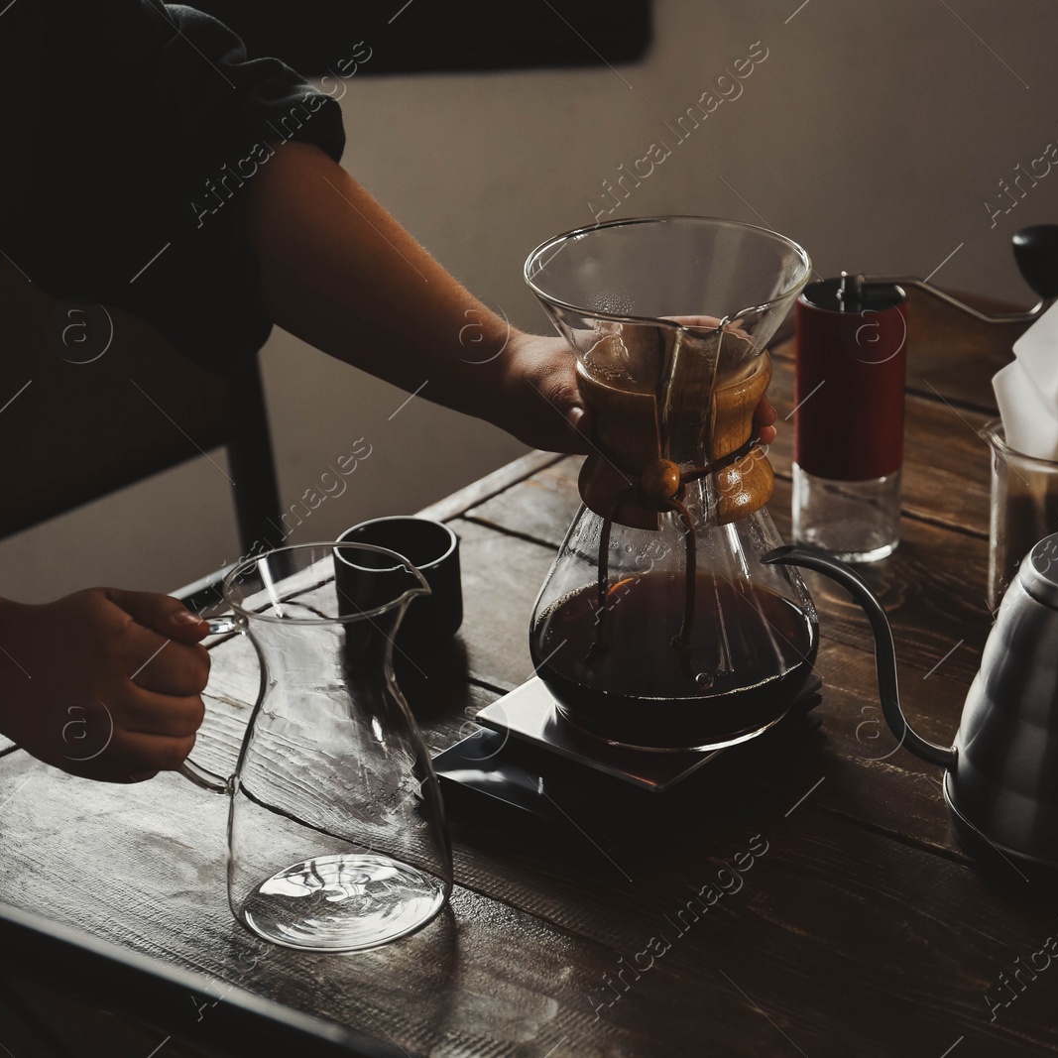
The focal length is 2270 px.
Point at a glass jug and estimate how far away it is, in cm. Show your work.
Location: (673, 484)
Edge pixels: (668, 217), (678, 746)
Size in pixels = sqrt((678 - 668)^2 + (746 - 217)^2) = 529 px
True size ≈ 26.1 cm
Depth = focal length * true size / size in pixels = 2270 * 26.1 / 529 = 112.0 cm
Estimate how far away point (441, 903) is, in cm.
108.6
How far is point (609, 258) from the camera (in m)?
1.200
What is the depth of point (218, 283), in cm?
138.8
